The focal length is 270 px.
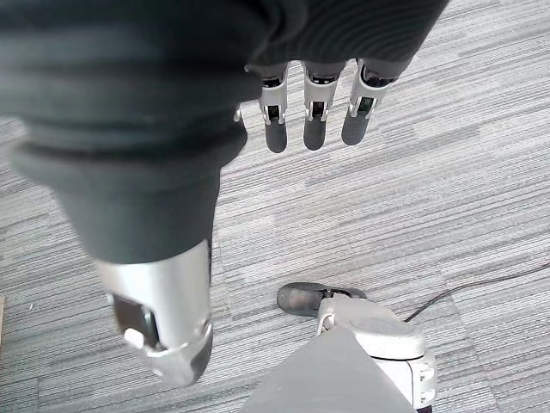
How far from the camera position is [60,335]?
538mm

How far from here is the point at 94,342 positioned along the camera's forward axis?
53.1cm

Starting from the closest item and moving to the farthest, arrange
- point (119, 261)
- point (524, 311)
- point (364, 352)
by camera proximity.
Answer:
point (119, 261)
point (364, 352)
point (524, 311)

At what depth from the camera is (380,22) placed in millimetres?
69

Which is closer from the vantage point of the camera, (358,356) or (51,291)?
(358,356)

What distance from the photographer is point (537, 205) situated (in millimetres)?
505

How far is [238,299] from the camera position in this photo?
0.518 m

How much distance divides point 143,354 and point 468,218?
61.1 centimetres

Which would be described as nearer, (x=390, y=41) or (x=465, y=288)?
(x=390, y=41)

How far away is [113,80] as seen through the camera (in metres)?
0.043

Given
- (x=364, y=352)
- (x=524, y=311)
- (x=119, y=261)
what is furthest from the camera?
(x=524, y=311)

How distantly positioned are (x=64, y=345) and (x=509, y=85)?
1.037 metres

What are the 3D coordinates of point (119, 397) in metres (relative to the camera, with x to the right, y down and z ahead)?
(-0.284, 0.354, 0.538)

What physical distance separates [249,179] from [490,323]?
0.517 metres

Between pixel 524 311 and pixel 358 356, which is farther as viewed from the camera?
pixel 524 311

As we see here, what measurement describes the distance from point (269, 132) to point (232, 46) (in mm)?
134

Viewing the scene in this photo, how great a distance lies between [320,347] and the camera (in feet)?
0.586

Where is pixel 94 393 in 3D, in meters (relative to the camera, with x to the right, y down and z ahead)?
(-0.333, 0.348, 0.541)

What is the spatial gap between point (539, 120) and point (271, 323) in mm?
660

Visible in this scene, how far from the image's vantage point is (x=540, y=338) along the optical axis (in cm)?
46.4

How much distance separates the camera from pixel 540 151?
0.520 m

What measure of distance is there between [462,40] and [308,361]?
0.752m

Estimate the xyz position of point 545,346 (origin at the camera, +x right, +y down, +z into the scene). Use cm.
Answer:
(49.2, 22.1, 46.0)
